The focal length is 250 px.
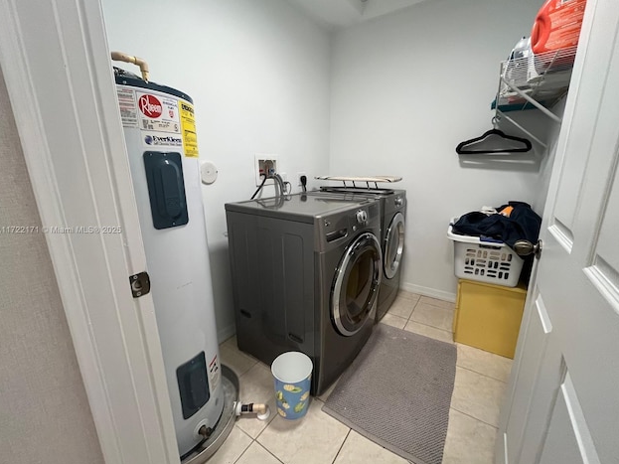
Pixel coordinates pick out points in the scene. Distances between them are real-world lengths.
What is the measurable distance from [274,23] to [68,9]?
1797 millimetres

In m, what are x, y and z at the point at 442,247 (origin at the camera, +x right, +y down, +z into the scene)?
(1.15, 0.14, 2.18)

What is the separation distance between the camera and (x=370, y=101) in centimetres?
226

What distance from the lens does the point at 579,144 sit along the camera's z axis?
57 cm

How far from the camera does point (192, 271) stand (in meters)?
0.97

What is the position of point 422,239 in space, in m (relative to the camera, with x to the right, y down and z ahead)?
(1.01, 0.07, 2.25)

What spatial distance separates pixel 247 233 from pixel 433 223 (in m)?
1.61

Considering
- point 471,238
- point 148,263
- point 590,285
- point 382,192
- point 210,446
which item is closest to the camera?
point 590,285

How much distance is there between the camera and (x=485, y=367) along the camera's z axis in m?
1.52

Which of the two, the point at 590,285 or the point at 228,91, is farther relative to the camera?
the point at 228,91

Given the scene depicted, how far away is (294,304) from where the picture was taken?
4.17ft

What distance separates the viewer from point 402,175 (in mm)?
2240

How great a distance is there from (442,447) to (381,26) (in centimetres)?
280

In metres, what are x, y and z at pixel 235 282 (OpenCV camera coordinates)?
(-0.44, 0.30, 1.53)

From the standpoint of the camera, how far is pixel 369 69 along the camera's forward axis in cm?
220

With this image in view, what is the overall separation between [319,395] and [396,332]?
78 cm

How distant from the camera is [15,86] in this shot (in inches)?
15.1

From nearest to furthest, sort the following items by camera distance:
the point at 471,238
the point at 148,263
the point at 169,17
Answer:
the point at 148,263, the point at 169,17, the point at 471,238

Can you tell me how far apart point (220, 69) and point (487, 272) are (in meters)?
2.04

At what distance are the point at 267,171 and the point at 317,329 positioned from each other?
122cm

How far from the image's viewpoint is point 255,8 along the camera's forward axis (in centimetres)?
164

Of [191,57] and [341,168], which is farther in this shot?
[341,168]

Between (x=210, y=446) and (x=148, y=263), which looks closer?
(x=148, y=263)
